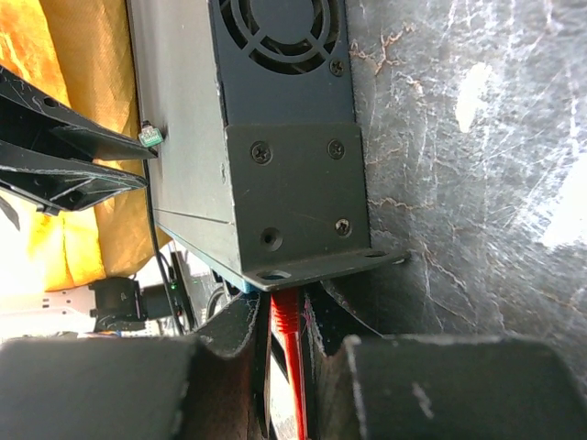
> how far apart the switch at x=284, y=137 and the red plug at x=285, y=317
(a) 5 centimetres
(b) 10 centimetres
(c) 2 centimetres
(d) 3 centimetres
(a)
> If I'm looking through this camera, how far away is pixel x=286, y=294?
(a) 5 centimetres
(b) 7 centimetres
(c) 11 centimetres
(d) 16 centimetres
(c)
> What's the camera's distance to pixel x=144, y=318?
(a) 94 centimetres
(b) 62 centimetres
(b)
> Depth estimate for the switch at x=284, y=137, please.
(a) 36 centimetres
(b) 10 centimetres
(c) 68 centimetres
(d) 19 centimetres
(b)
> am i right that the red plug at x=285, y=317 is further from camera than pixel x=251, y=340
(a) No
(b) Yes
(b)
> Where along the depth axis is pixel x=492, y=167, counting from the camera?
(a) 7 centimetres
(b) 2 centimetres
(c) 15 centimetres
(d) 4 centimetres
(a)
